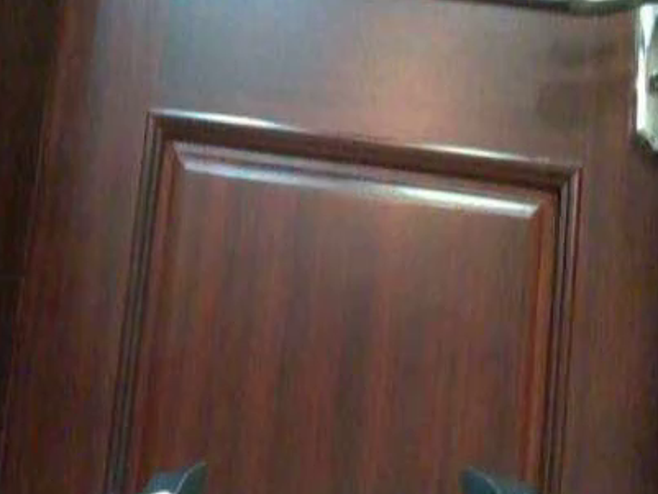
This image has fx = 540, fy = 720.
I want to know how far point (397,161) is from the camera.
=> About 553 mm.
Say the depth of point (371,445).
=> About 515 mm.
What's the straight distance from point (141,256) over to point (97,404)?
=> About 122 mm.
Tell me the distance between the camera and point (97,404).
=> About 524 mm.
